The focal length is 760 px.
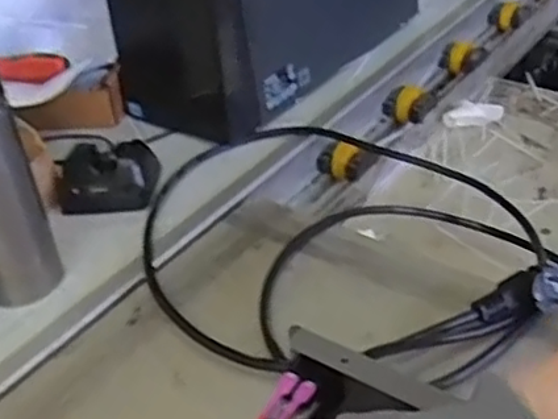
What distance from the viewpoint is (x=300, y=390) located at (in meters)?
0.373

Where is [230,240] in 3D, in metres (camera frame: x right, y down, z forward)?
(-0.043, 0.028, 0.710)

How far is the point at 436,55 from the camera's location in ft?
3.397

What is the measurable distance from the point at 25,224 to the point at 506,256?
0.448 m

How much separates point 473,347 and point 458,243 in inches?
9.06

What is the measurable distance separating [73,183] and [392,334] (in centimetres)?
36.2

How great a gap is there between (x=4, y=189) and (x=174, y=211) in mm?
162

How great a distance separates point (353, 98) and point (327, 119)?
0.046 metres

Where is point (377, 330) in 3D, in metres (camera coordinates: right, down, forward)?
(0.078, 0.095, 0.604)

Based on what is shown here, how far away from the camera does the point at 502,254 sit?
0.757m

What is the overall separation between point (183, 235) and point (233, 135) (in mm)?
157

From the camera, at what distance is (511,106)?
1.002m

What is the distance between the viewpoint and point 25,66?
0.895 m

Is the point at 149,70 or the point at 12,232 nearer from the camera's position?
the point at 12,232

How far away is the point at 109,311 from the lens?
0.646 meters

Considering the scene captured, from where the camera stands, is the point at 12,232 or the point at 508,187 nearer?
the point at 12,232

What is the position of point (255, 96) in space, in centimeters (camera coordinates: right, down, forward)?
(-2.4, -12.3, 83.1)

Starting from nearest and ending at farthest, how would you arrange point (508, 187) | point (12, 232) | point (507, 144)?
point (12, 232) → point (508, 187) → point (507, 144)

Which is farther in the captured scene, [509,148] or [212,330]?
[509,148]

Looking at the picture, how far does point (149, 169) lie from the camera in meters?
0.787

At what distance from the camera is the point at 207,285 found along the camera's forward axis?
25.93 inches

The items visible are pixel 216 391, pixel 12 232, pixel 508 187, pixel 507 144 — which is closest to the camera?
pixel 216 391

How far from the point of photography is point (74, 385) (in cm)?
59.6
